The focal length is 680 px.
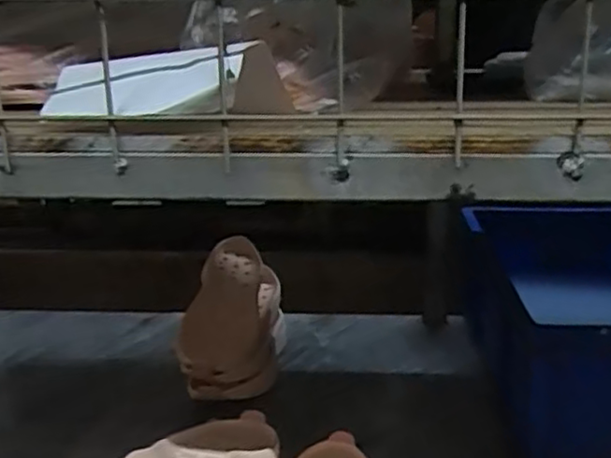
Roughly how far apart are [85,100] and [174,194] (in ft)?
0.301

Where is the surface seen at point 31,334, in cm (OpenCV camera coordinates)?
(-44.7, 17.2, 113.2)

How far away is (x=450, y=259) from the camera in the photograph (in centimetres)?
110.1

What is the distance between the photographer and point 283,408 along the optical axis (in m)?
0.854

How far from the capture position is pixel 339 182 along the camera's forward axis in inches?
15.99

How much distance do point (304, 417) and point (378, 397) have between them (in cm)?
10.2

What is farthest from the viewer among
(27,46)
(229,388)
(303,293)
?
(303,293)

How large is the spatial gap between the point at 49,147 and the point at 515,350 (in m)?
0.498

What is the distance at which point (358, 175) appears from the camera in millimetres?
406

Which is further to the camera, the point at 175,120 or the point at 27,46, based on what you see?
the point at 27,46

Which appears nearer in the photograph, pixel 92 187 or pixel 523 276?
pixel 92 187

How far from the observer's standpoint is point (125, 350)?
1.032 m

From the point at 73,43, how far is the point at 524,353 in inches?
20.40

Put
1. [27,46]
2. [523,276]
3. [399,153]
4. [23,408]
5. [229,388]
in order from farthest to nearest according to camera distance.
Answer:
1. [523,276]
2. [23,408]
3. [229,388]
4. [27,46]
5. [399,153]

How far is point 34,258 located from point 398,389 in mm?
1388

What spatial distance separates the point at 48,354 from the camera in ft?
3.495

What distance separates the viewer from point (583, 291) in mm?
1018

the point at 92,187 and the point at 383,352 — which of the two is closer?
the point at 92,187

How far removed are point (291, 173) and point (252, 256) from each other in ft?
2.163

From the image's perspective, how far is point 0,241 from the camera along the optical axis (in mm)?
2331

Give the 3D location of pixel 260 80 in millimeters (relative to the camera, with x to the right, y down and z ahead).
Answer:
(-27, -88, 407)

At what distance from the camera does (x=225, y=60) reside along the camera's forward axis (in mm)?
391

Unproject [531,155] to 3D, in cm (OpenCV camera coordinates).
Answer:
(13.1, -4.3, 39.1)
